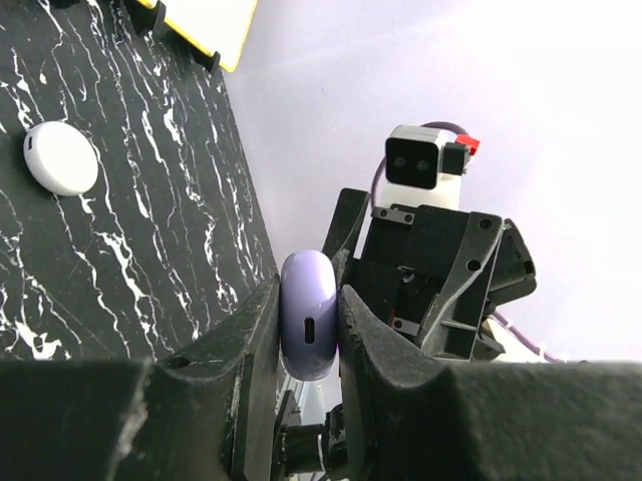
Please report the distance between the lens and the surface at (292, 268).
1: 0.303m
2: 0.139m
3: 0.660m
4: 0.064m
2
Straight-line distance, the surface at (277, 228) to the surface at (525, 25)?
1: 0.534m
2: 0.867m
1
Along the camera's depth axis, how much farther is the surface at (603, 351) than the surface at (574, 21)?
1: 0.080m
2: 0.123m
2
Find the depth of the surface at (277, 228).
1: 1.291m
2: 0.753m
2
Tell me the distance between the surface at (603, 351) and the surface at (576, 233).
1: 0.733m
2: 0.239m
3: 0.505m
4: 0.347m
2
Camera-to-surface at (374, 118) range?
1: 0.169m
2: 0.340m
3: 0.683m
3
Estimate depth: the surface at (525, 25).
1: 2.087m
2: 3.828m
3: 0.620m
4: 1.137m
3
